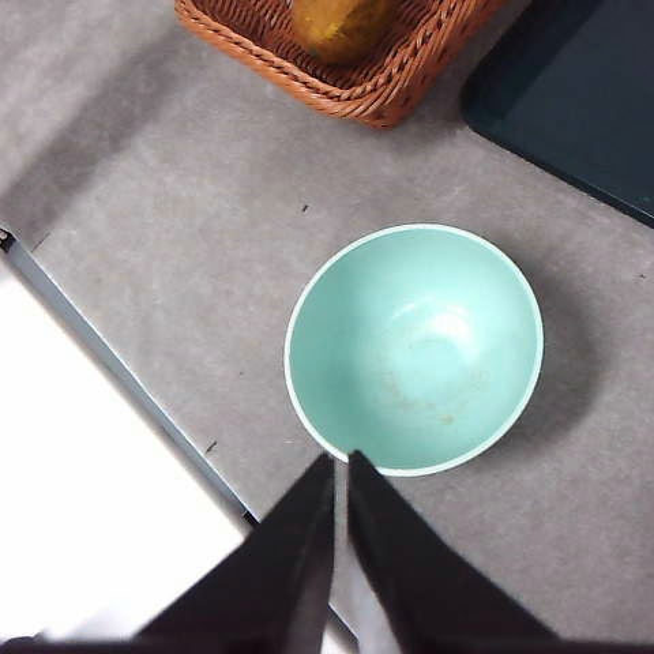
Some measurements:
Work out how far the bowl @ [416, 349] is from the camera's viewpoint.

33.4 cm.

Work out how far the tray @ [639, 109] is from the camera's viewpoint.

33.4 cm.

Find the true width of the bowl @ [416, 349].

11.8 cm.

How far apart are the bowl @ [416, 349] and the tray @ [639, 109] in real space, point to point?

17.7 cm.

